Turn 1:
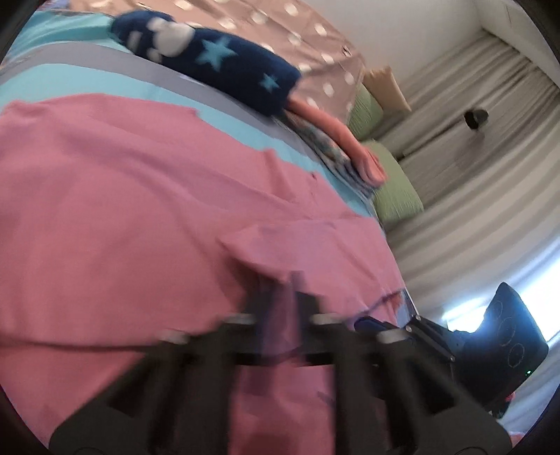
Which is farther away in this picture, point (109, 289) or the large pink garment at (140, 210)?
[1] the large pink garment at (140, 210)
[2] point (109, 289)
[1]
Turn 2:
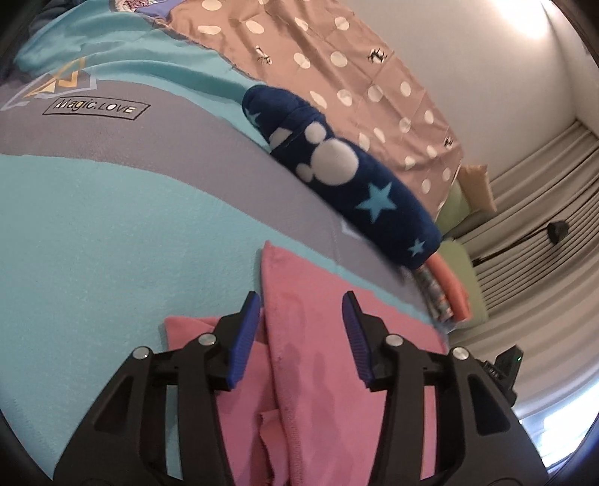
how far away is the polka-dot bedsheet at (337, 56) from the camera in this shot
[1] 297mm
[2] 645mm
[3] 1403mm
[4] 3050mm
[2]
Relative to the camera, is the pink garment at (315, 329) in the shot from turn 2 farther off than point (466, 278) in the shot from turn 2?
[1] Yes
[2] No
[2]
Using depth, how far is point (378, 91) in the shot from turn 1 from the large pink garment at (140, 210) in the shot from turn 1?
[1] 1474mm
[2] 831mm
[1]
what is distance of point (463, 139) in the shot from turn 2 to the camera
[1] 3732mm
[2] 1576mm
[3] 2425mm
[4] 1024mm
[4]
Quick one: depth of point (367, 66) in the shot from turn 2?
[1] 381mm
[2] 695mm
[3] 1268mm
[2]
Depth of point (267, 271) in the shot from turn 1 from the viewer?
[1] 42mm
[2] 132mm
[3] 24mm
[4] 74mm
[2]
